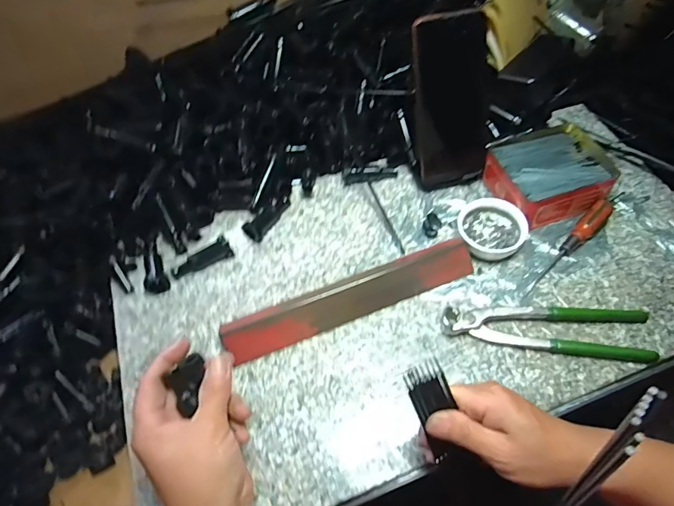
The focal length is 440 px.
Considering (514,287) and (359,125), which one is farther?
(359,125)

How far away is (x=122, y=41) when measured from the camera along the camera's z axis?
0.64m

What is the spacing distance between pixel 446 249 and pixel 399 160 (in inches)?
6.34

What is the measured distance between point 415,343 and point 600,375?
6.90 inches

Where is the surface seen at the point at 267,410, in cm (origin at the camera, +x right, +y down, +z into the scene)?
(-6.1, 14.2, 39.6)

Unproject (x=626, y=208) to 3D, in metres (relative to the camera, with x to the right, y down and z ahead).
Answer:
(0.346, -0.052, 0.504)

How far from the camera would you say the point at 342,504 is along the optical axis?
34.6 centimetres

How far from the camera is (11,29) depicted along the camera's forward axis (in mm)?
598

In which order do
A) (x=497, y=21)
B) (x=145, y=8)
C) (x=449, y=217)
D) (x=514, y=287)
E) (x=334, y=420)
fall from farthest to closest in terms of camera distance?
(x=145, y=8) → (x=497, y=21) → (x=449, y=217) → (x=514, y=287) → (x=334, y=420)

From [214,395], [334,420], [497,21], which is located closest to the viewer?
[214,395]

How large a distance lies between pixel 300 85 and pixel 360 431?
16.05 inches

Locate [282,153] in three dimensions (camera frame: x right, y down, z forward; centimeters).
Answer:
(-6.2, -11.7, 55.7)

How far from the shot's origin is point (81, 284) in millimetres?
473

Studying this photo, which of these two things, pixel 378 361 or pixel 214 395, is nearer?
pixel 214 395

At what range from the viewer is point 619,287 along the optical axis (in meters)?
0.44

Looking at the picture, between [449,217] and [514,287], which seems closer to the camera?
[514,287]

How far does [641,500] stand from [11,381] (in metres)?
0.54

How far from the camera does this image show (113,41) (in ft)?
2.07

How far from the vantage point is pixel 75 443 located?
413 mm

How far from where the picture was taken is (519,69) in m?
0.60

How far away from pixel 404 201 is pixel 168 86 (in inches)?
12.73

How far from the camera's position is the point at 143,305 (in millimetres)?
477

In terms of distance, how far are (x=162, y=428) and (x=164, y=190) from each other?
0.941 feet
